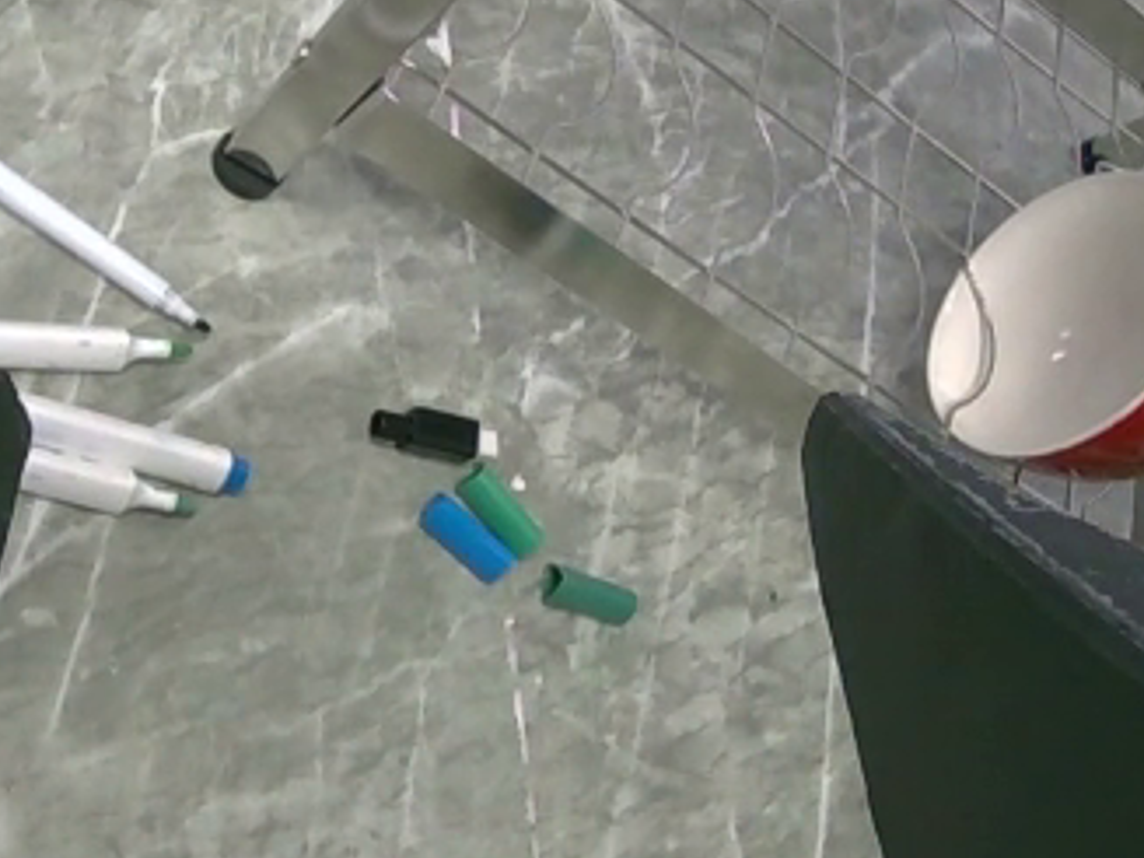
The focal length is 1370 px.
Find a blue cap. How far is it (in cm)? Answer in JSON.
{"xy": [449, 523], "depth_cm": 41.8}
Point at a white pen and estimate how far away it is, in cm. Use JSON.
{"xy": [75, 236], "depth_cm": 39.1}
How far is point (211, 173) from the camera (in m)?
0.429
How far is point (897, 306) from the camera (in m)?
0.572
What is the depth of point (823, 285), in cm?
55.4
